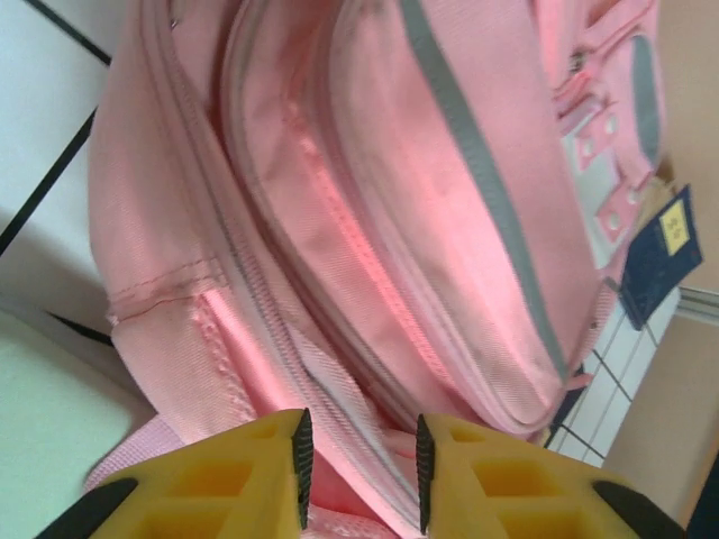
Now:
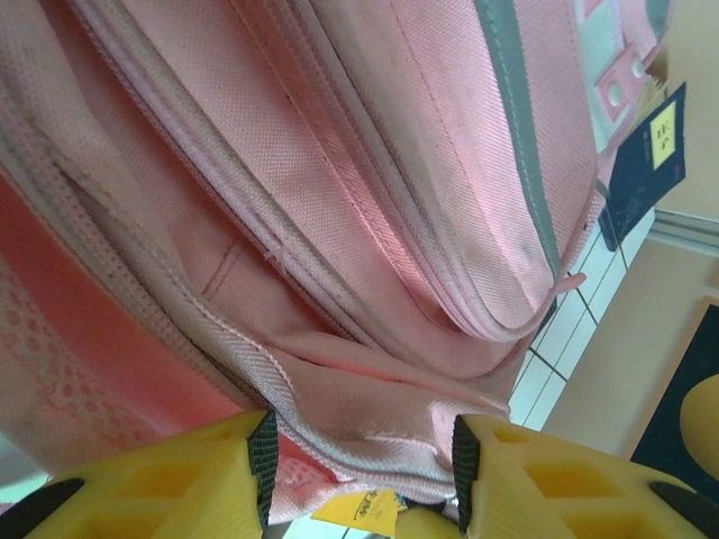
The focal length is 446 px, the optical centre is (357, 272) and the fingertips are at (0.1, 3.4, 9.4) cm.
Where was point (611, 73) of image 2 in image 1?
[609, 205]
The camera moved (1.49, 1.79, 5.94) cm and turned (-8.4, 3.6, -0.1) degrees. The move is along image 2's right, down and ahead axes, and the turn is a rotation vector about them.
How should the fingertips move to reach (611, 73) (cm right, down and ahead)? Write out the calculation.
Match in image 1: (609, 205)
Lens distortion: small
Without the rotation = (609, 205) rotated by (8.4, -3.6, 0.1) degrees = (581, 140)
Shift in y = 140 - 73 = 67 px
Pixels from centre = 140 - 272 = -132 px
Depth = (focal length * move down - pixels from centre * move ahead) / shift = (446 * 1.79 - (-132) * 5.94) / 67 = (798.34 - (-784.08)) / 67 = 1582.42 / 67 = 23.6 cm
Right of the camera: about 13.6 cm
Down from the camera: about -10.7 cm
From the fingertips = (right, down, depth) - fingertips = (13.6, -10.7, 23.6) - (0.1, 3.4, 9.4) = (13.5, -14.1, 14.2) cm
Would closing now pinch that exact spot? no
